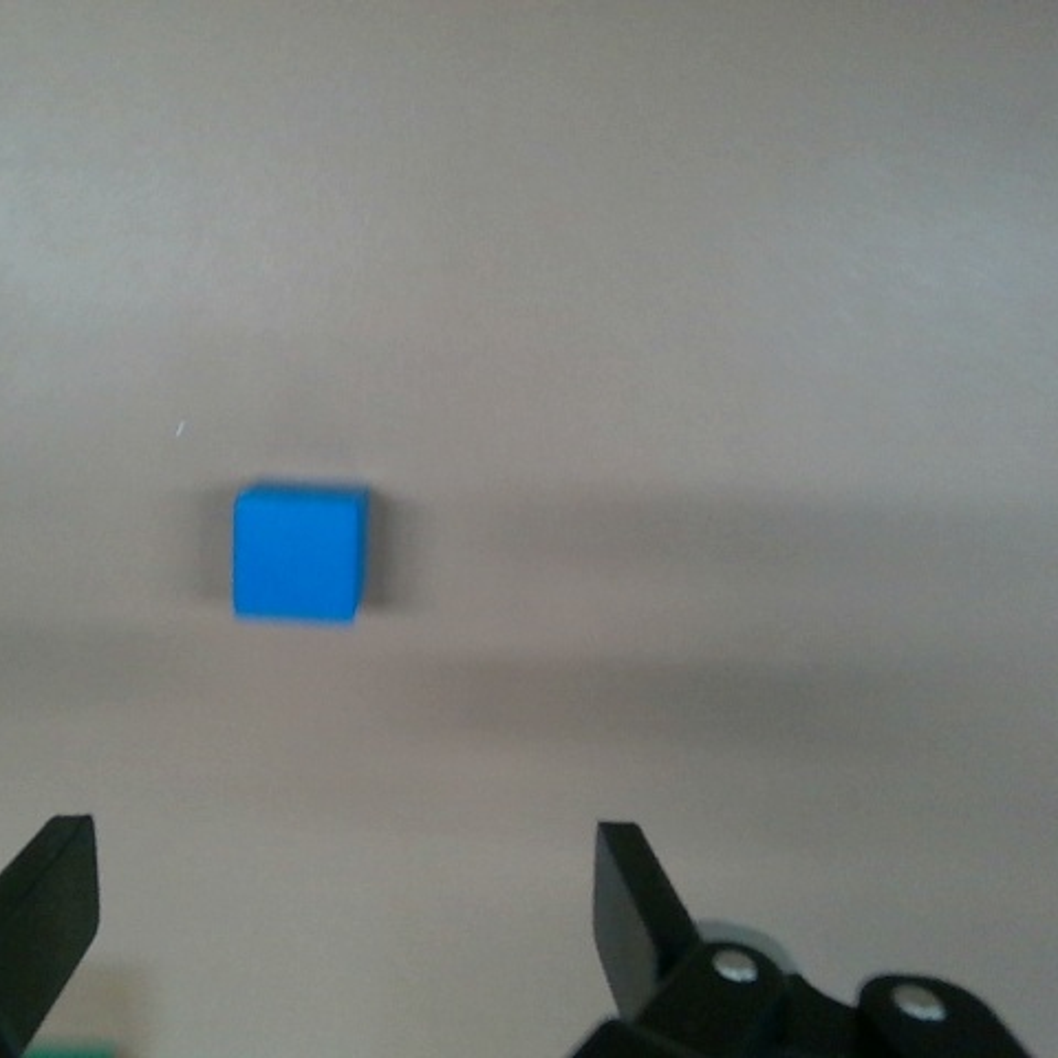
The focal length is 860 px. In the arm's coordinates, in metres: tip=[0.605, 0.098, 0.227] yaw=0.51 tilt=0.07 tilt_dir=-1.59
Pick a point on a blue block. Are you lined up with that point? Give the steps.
Blue block: at (298, 552)
Going straight down, the gripper lands at: (399, 576)
Error right in the image: about -0.037 m
Error up in the image: about 0.023 m
Image right, in the arm's axes = (cos(yaw), sin(yaw)) = (cos(0.51), sin(0.51)) = (0.873, 0.488)
Image up, in the arm's axes = (-sin(yaw), cos(yaw)) = (-0.488, 0.873)
Move = error right * image right + error up * image up = -0.037 * (0.873, 0.488) + 0.023 * (-0.488, 0.873) = (-0.044, 0.002) m
New position = tip + move = (0.605, 0.098) + (-0.044, 0.002) = (0.561, 0.100) m
Length of the move = sqrt((-0.044)^2 + 0.002^2) = 0.044 m
Lined up (within 0.02 m)? 0.044 >= 0.02, so no
